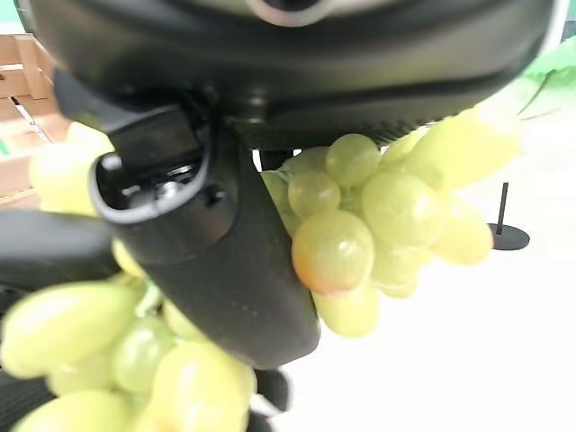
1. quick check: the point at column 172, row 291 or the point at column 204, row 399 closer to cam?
point at column 172, row 291
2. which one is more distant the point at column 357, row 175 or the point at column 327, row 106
point at column 357, row 175
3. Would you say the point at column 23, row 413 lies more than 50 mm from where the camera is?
yes
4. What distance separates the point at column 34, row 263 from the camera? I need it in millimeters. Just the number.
89
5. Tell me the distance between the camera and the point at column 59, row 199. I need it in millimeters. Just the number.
93
